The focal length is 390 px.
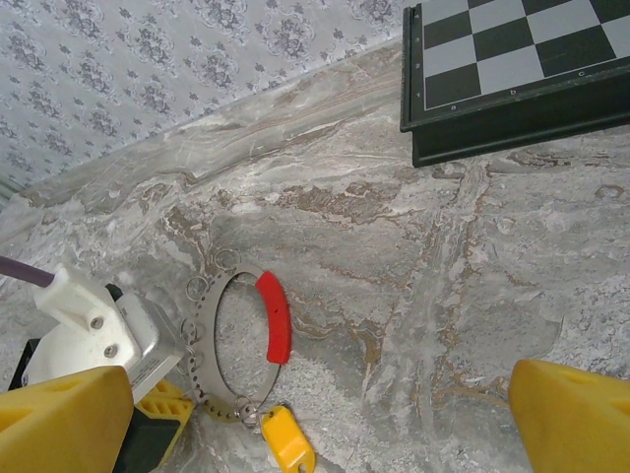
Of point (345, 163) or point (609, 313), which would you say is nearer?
point (609, 313)

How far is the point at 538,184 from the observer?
0.859 ft

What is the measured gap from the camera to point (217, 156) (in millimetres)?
471

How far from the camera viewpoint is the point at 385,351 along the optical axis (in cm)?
24.6

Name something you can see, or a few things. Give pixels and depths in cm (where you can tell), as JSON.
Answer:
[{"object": "keyring", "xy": [202, 365]}, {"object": "yellow key", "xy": [287, 440], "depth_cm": 23.5}]

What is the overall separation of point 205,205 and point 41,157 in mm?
478

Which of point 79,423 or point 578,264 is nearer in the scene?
point 79,423

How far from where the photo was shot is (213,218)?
15.94 inches

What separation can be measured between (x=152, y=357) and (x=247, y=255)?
177 mm

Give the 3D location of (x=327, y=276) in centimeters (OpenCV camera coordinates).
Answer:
(0.9, 3.1, 29.9)

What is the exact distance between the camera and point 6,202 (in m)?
0.75

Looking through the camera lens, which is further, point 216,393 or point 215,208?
point 215,208

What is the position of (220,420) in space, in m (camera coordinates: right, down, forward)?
(-0.067, 0.129, 0.269)

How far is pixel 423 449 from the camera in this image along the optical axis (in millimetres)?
206

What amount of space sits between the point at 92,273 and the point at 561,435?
48.9cm

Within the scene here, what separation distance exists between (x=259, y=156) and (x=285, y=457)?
30.3 cm

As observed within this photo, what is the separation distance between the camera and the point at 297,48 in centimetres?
49.3

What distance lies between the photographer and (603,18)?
0.865 feet
